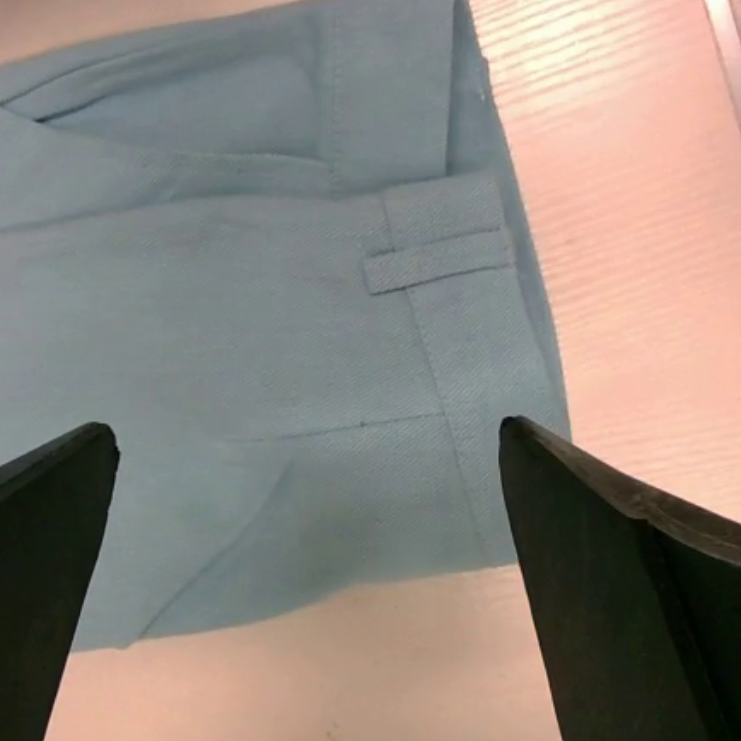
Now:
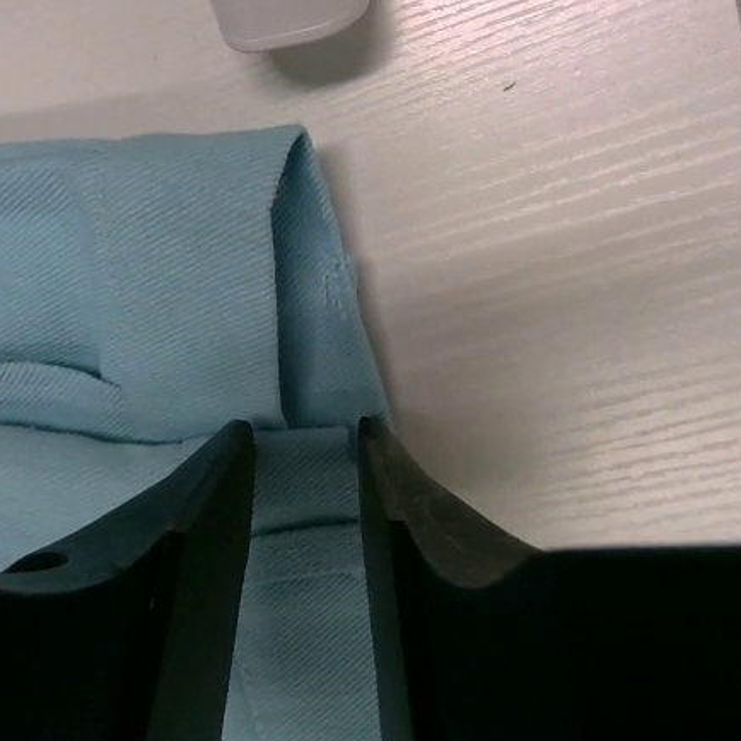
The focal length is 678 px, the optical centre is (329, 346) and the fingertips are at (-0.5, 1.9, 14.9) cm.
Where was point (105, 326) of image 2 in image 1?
[326, 118]
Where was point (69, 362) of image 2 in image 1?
[293, 152]
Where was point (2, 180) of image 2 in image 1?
[259, 29]
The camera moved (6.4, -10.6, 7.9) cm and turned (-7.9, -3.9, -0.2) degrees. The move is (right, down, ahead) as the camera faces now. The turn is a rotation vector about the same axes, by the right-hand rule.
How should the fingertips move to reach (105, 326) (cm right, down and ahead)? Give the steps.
Same point in image 1: (326, 118)
Lens distortion: small
Without the rotation = (326, 118) rotated by (7.9, 3.9, 0.2) degrees = (374, 8)
Parallax in y = 8 - 326 = -318 px
Pixels from centre = 8 - 346 = -338 px
Depth = (focal length * move down - pixels from centre * move ahead) / parallax = (678 * (-10.6) - (-338) * 7.9) / (-318) = (-7186.8 - (-2670.2)) / (-318) = -4516.6 / (-318) = 14.2 cm
Right of the camera = (x - centre x) * depth / focal length = (105 - 329) * 14.2 / 678 = -4.7 cm
Down from the camera = (y - centre y) * depth / focal length = (326 - 346) * 14.2 / 678 = -0.4 cm
From the fingertips = (right, down, depth) - fingertips = (-4.7, -0.4, 14.2) - (-0.5, 1.9, 14.9) = (-4.2, -2.3, -0.7) cm
Would closing now pinch that exact spot? no
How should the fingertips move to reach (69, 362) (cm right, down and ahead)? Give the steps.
Same point in image 1: (293, 152)
Lens distortion: small
Without the rotation = (293, 152) rotated by (7.9, 3.9, 0.2) degrees = (339, 46)
Parallax in y = 46 - 362 = -316 px
Pixels from centre = 46 - 346 = -300 px
Depth = (focal length * move down - pixels from centre * move ahead) / parallax = (678 * (-10.6) - (-300) * 7.9) / (-316) = (-7186.8 - (-2370)) / (-316) = -4816.8 / (-316) = 15.2 cm
Right of the camera = (x - centre x) * depth / focal length = (69 - 329) * 15.2 / 678 = -5.8 cm
Down from the camera = (y - centre y) * depth / focal length = (362 - 346) * 15.2 / 678 = 0.4 cm
From the fingertips = (right, down, depth) - fingertips = (-5.8, 0.4, 15.2) - (-0.5, 1.9, 14.9) = (-5.3, -1.5, 0.3) cm
Would closing now pinch that exact spot? no
